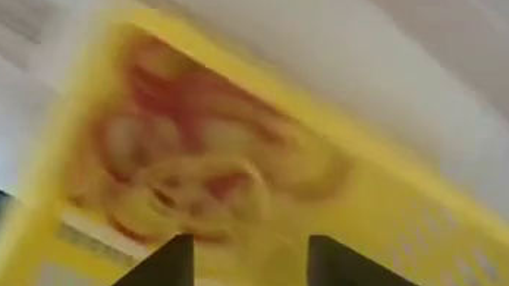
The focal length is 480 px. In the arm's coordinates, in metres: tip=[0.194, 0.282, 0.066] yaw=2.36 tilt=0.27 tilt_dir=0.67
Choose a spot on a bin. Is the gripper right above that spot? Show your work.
Bin: pixel (176, 182)
Where the gripper would land: (246, 100)
Gap right in the picture ≈ -0.026 m
Gap up in the picture ≈ -0.035 m
Picture right, in the arm's axes = (cos(yaw), sin(yaw)) = (cos(2.36), sin(2.36)) = (-0.710, 0.704)
Picture up, in the arm's axes = (-sin(yaw), cos(yaw)) = (-0.704, -0.710)
Move = gap right × picture right + gap up × picture up = -0.026 × (-0.710, 0.704) + (-0.035) × (-0.704, -0.710) = (0.043, 0.007) m
Target = tip + move = (0.194, 0.282) + (0.043, 0.007) = (0.237, 0.289) m
Length of the move = √(0.043² + 0.007²) = 0.044 m
Lined up (within 0.02 m)? 0.044 ≥ 0.02, so no
